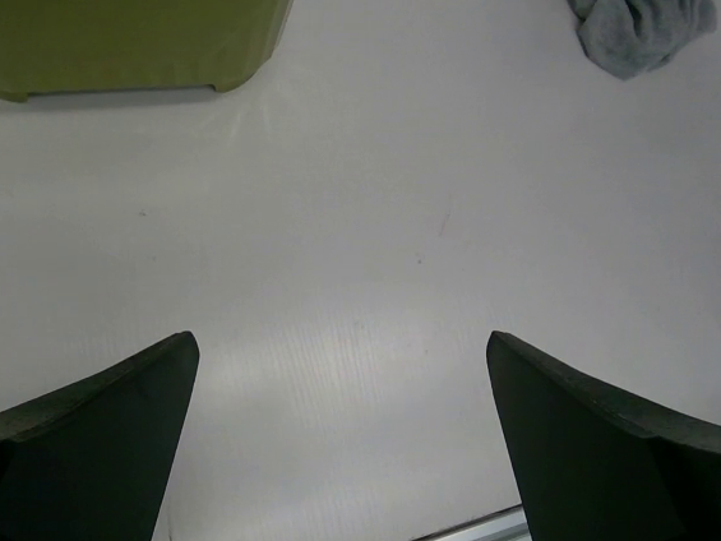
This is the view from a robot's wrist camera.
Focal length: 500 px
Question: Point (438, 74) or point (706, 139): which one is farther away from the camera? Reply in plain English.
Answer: The farther one is point (706, 139).

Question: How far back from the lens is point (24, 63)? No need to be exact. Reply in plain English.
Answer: Looks like 29cm.

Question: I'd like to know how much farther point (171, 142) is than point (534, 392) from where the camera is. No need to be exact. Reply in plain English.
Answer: About 25cm.

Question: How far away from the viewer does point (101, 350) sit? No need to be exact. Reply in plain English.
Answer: It's 32cm away.

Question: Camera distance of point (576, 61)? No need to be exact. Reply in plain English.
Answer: Depth: 51cm.

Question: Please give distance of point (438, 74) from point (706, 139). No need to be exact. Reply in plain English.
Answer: Best guess: 32cm.

